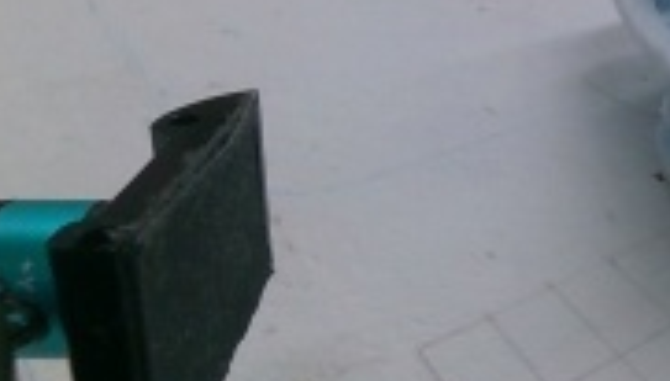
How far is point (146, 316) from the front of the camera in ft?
0.24

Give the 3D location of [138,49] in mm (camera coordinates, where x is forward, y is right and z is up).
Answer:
(277, -64, 48)

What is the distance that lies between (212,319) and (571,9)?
0.27 meters

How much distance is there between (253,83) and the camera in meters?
0.26

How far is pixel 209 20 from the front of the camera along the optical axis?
0.965 ft

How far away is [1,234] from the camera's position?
0.269ft

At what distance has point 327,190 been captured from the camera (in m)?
0.22

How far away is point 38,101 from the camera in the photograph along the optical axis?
0.25 m

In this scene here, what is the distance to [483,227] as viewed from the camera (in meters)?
0.21

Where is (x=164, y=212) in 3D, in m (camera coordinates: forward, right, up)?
(0.075, -0.015, -0.002)

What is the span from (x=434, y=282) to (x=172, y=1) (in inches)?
6.49

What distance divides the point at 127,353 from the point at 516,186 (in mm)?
169

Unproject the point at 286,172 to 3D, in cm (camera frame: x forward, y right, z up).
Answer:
(23.0, -1.3, 0.6)

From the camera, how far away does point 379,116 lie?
25.1 centimetres

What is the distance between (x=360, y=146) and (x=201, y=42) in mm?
79

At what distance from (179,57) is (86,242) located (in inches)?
8.31

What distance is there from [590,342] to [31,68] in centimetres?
18.9

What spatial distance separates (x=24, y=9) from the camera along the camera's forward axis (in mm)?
296
